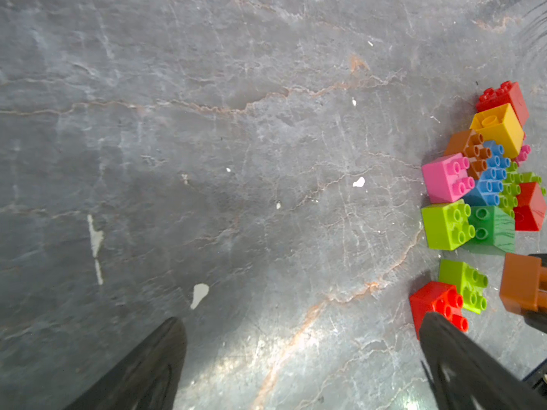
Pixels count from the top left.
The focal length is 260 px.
Q: What's the camera's distance to the yellow brick near (495, 122)? Tell me briefly.
A: Looks like 25.6 centimeters.
Q: For a two-finger grasp, how wide is the pink brick near (449, 182)? Tell me briefly.
A: About 3.6 centimeters.
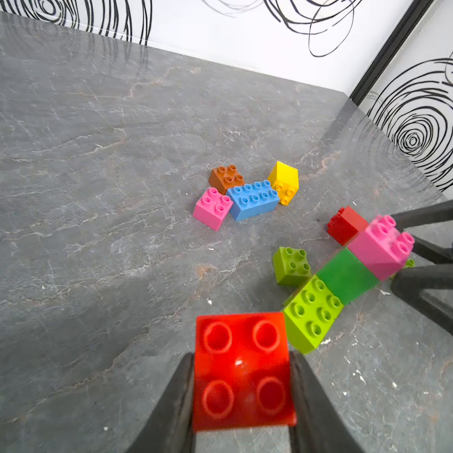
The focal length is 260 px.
Q: What's the camera's distance to the pink brick near (380, 247)? Tell me briefly.
A: Looks like 16.8 centimeters.
Q: For a two-finger grasp, how wide is the red square lego brick near (242, 384)? Tell me briefly.
A: About 3.1 centimeters.
